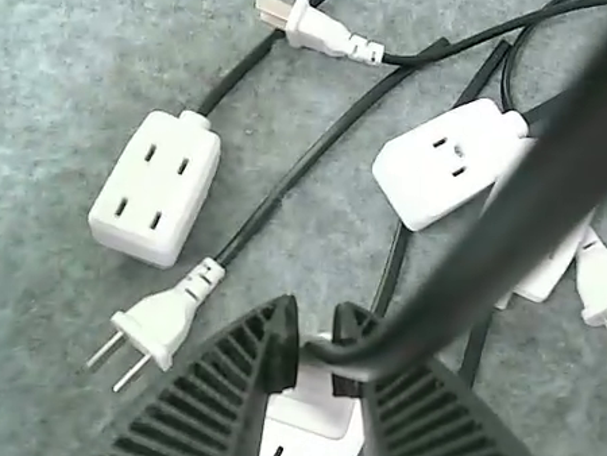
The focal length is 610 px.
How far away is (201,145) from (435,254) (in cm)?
9.3

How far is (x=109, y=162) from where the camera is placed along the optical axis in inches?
9.59

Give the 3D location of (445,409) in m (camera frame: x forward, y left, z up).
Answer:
(0.096, -0.023, -0.029)

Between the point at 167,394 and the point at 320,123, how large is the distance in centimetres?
15.8

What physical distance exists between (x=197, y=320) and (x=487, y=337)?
10.2cm

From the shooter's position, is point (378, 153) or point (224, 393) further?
point (378, 153)

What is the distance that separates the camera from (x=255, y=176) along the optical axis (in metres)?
0.236

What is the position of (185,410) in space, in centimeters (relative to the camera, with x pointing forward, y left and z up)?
(9.9, 1.8, -2.9)

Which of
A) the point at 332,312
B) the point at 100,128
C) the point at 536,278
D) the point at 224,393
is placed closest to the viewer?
the point at 224,393

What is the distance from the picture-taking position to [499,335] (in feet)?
0.678

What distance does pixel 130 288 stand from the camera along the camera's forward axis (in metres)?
0.226

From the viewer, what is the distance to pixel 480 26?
0.248 meters

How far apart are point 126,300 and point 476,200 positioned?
13.3cm

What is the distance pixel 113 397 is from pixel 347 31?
15.9 centimetres

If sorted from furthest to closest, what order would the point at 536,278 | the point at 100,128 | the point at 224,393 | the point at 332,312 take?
1. the point at 100,128
2. the point at 332,312
3. the point at 536,278
4. the point at 224,393

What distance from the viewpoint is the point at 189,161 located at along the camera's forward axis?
0.219m

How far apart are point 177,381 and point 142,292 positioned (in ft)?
0.414

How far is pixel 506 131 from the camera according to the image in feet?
0.682

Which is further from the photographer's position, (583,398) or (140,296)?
(140,296)

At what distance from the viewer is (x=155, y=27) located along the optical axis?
0.860 ft

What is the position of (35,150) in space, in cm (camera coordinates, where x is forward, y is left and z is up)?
(24.8, 10.4, 3.0)

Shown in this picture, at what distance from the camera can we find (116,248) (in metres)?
0.220

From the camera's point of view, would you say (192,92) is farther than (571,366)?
Yes
